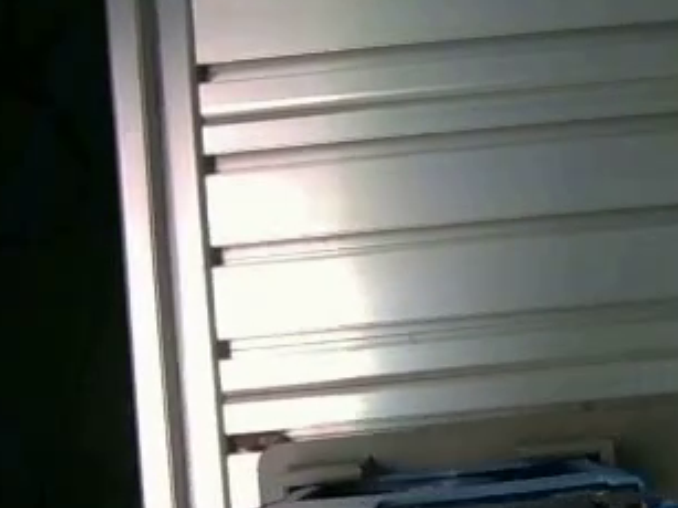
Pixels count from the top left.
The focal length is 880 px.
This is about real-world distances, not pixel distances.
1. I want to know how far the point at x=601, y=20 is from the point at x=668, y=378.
15.6 cm
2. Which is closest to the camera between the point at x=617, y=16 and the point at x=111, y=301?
the point at x=617, y=16
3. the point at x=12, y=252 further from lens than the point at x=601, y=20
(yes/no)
yes
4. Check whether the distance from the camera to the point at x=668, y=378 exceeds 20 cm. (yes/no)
yes
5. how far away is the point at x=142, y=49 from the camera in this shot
39.8 cm
